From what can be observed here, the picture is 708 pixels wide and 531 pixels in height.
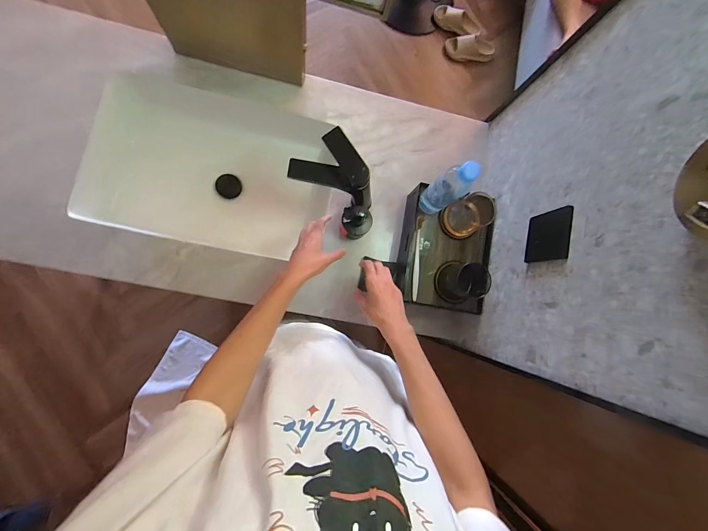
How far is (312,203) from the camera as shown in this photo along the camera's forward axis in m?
0.87

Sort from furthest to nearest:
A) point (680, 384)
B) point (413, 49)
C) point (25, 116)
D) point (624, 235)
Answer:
point (413, 49), point (25, 116), point (624, 235), point (680, 384)

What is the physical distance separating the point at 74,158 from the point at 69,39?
26.6 cm

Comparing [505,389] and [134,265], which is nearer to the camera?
[505,389]

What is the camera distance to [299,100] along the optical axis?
0.77 metres

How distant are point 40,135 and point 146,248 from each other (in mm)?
323

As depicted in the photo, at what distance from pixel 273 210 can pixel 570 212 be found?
0.67m

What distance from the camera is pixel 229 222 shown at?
0.86 m

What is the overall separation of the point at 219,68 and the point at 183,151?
218 mm

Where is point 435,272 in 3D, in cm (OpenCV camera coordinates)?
(17.8, 1.6, 69.2)

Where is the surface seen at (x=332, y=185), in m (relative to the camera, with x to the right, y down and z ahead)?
(-0.042, -0.160, 0.631)

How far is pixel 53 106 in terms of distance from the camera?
681 mm

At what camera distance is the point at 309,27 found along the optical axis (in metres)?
1.62

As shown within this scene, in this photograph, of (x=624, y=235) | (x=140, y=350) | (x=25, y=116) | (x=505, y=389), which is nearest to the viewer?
(x=624, y=235)

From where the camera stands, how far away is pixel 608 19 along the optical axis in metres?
0.51

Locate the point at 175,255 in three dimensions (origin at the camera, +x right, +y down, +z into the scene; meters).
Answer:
(-0.394, -0.022, 0.695)

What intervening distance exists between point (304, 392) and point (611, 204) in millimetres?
489

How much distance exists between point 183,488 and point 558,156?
0.69 meters

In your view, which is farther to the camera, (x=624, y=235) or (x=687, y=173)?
(x=624, y=235)

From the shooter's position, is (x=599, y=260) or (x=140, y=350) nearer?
(x=599, y=260)

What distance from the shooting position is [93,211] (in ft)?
2.38

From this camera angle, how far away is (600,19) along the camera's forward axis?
0.52 metres

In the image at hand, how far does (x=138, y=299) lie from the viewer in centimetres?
153.7
